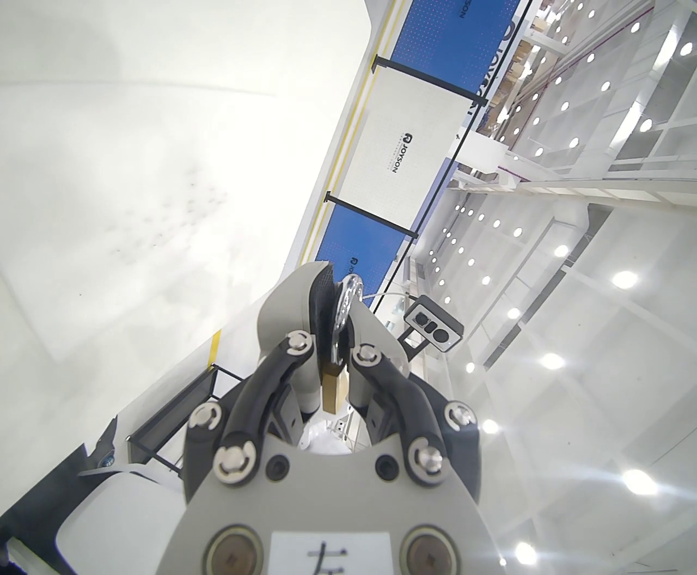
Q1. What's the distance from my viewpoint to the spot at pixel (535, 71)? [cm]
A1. Approx. 1018.9 cm

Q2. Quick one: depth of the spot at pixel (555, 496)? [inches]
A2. Approx. 235.8 in

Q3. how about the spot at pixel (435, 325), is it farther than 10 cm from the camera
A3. Yes

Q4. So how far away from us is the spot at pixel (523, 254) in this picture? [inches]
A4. Approx. 371.7 in

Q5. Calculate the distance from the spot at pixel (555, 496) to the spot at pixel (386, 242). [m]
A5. Approx. 8.149 m

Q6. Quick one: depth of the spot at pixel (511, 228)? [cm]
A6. Approx. 1033.7 cm

